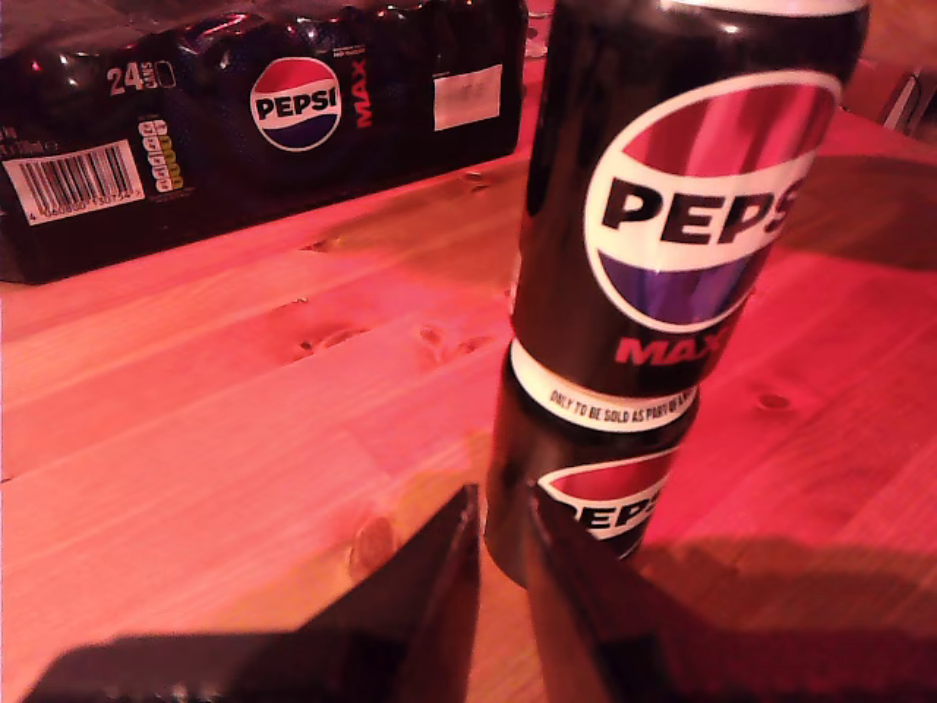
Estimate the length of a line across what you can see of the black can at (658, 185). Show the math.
Actual size ≈ 6.0 cm
Opposite edges: (530, 166), (792, 205)
Size in pixels = √((792 − 530)² + (205 − 166)²) = 265 px
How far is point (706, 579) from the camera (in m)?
0.276
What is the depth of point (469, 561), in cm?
11.3
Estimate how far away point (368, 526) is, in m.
0.281
